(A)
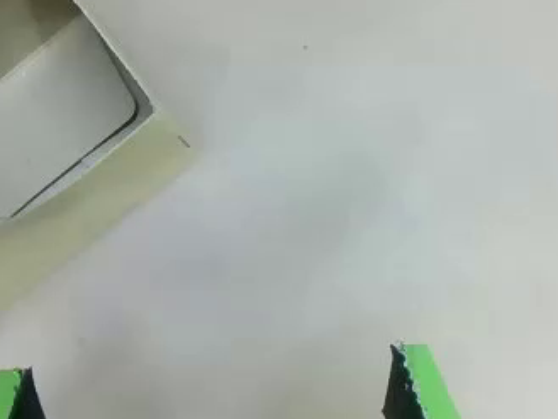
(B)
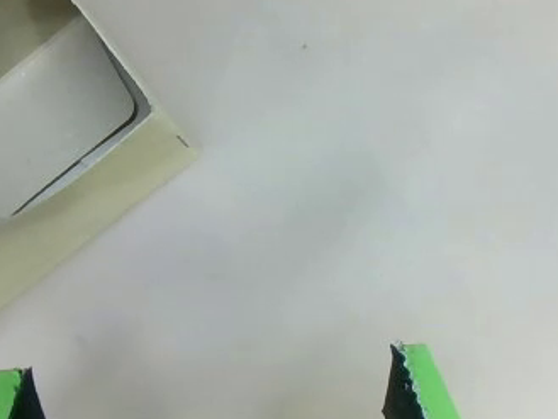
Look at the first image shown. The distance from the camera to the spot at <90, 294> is 23.7 cm.
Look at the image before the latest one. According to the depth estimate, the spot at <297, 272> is 23.6 cm from the camera.
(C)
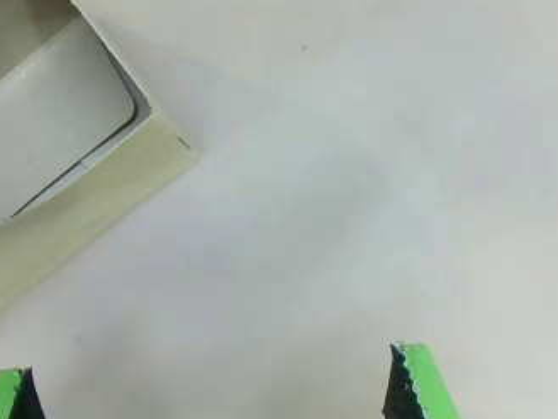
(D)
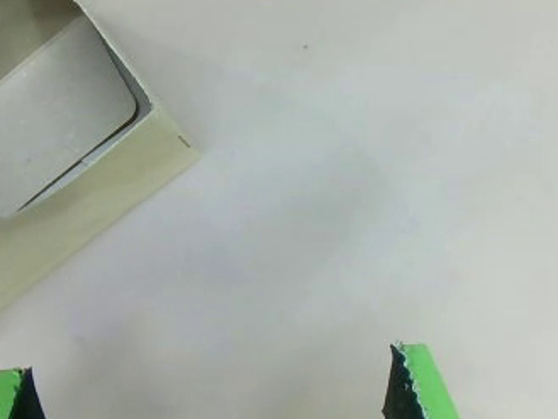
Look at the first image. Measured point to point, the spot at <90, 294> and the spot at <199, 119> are 8.3 cm apart.
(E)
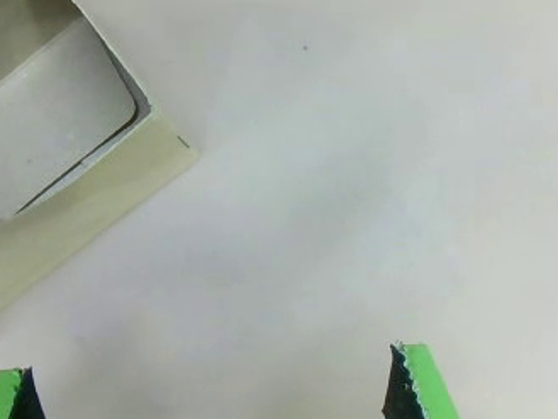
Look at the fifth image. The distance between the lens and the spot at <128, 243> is 23.8 cm.
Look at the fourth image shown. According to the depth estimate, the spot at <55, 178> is 24.1 cm from the camera.
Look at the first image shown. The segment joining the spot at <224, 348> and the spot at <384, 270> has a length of 6.9 cm.
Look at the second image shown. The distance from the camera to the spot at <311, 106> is 24.1 cm.
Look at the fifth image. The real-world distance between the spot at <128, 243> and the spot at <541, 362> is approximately 17.5 cm.
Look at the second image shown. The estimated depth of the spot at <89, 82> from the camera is 24.4 cm.
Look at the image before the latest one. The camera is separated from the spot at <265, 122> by 24.1 cm.
